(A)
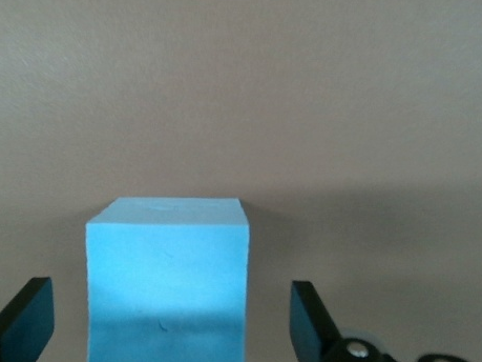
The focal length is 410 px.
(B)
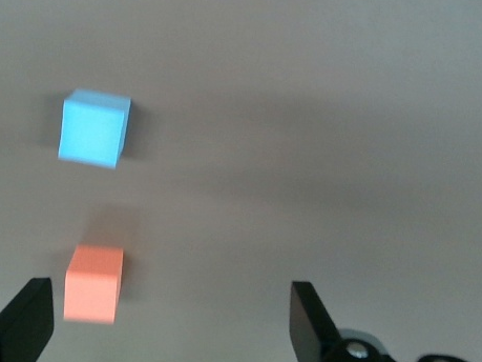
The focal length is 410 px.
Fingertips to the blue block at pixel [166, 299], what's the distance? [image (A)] It measures 18 mm.
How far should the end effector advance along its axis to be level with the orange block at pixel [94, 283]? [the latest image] Around 302 mm forward.
